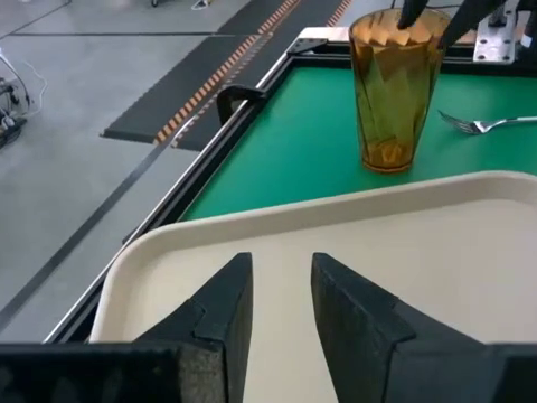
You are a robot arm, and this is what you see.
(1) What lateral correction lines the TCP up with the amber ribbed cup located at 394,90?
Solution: Right 0.124 metres
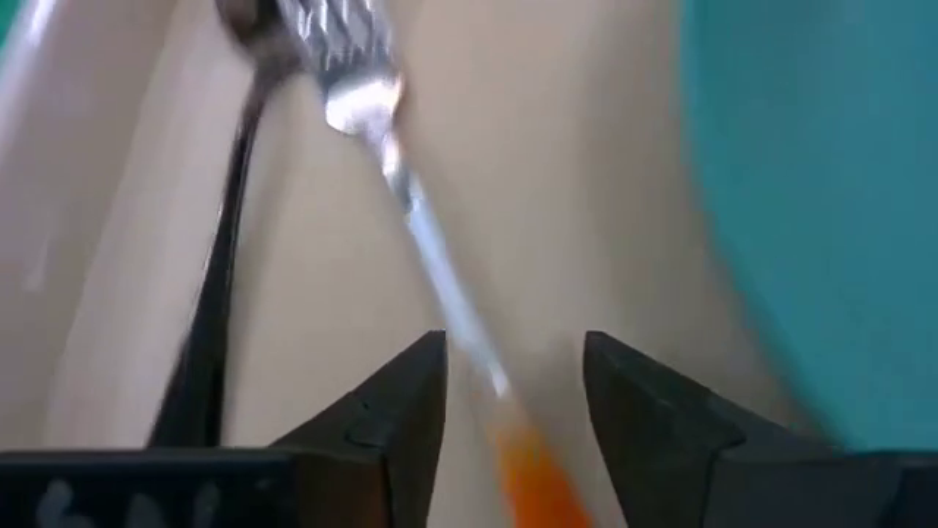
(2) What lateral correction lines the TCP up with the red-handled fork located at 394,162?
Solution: Left 0.032 metres
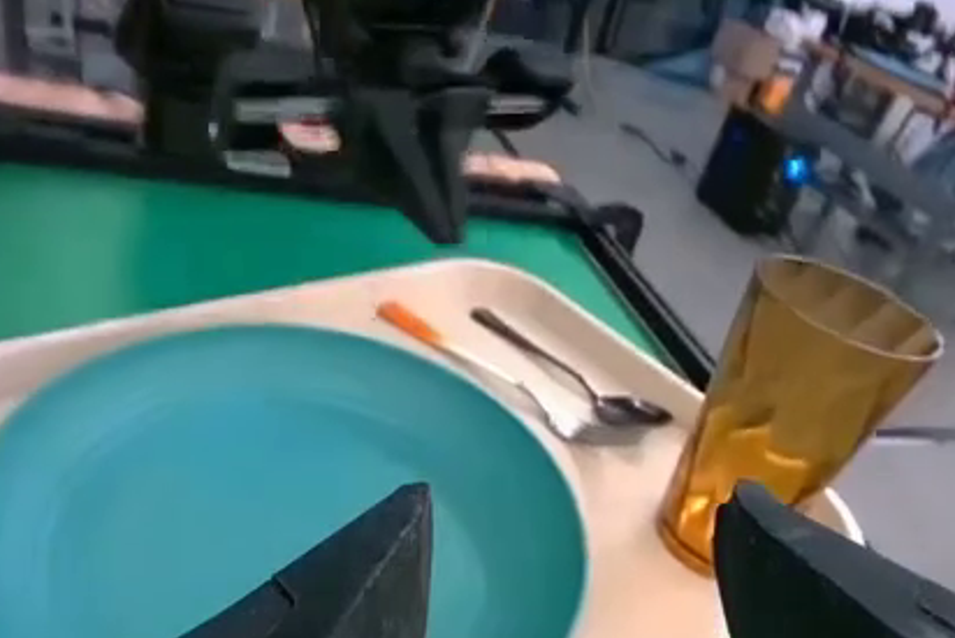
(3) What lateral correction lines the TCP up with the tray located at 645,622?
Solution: Right 0.051 metres
